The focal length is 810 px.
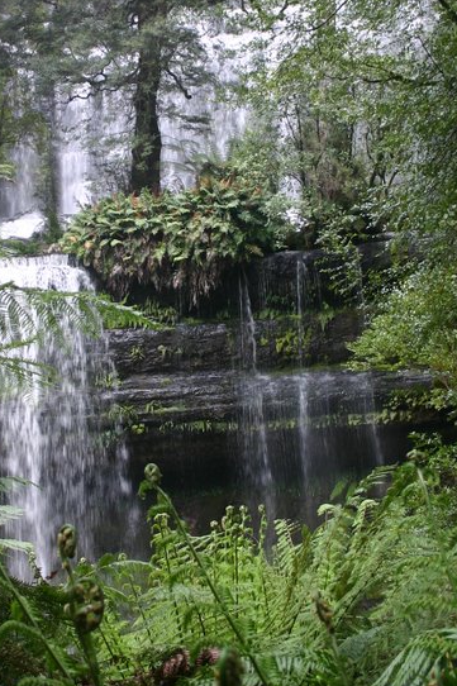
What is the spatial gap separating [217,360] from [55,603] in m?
7.70

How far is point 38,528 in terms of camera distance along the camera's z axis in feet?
26.6

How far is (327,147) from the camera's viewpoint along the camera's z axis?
988 cm

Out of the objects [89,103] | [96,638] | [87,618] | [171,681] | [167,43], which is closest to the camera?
[87,618]

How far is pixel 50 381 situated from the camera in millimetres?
1684

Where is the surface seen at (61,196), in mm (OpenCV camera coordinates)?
(-3286, -2880, 15659)

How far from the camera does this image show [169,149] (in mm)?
14888

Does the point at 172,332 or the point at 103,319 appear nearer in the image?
the point at 103,319

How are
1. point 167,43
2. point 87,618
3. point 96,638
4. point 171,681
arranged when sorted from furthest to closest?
point 167,43 > point 96,638 > point 171,681 > point 87,618

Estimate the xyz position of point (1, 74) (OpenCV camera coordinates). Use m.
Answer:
(-3.66, -4.36, 12.68)

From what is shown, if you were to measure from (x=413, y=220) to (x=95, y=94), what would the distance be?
9.02 metres

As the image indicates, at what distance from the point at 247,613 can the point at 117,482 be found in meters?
6.94

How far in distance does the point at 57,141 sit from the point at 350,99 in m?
8.45

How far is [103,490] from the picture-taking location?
8.34 metres

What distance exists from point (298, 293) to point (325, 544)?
7.33m

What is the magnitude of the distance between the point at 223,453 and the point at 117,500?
3.89 ft

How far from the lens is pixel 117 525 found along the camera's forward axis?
26.9 ft

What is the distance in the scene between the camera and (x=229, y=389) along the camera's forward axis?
28.2 feet

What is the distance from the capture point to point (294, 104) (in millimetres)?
9681

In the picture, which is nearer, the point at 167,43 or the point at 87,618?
the point at 87,618

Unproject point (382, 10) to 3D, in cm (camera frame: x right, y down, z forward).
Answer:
(96, -207, 507)

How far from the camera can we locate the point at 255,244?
9246mm

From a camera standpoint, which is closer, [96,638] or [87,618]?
[87,618]
